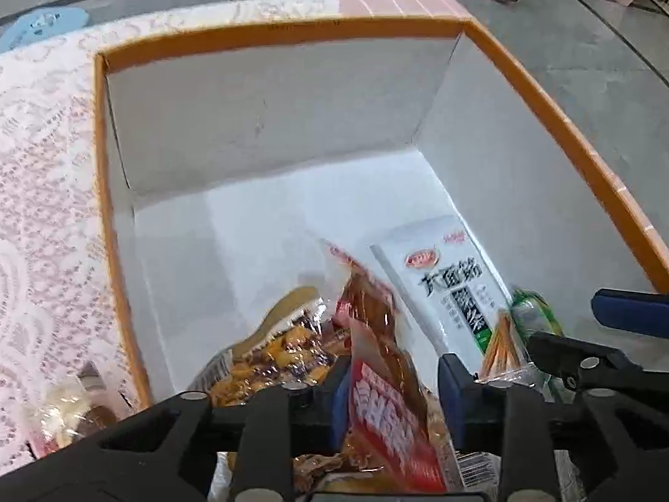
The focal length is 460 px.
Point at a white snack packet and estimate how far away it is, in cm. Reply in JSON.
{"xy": [451, 288], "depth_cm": 27.2}
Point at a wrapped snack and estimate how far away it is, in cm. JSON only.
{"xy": [69, 404], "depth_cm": 15.4}
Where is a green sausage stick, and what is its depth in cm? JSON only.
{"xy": [532, 313], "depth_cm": 25.2}
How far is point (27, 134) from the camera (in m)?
0.243
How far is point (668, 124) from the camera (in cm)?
137.9
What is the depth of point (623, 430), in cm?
7.3
